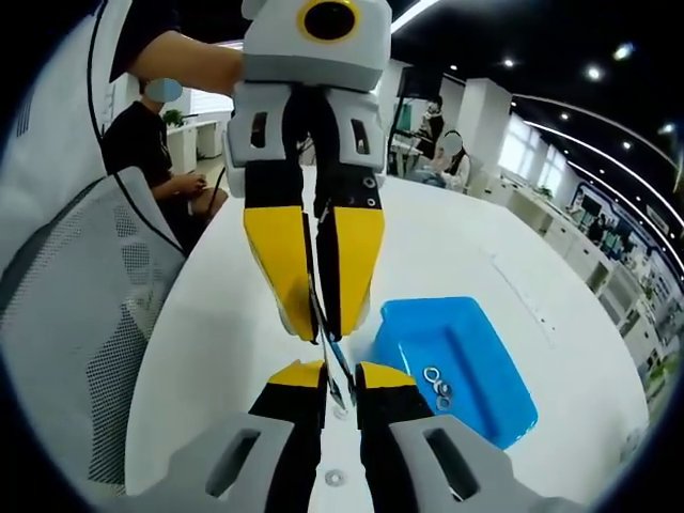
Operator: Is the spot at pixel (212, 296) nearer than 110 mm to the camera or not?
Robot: Nope
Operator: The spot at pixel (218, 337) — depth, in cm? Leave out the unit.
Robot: 19.4
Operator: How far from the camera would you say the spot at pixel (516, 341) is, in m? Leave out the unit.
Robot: 0.251
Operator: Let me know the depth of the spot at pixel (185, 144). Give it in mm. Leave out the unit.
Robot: 2266
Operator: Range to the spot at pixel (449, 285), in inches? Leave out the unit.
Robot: 13.1
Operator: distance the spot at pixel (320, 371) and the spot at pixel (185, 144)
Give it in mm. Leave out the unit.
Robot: 3529
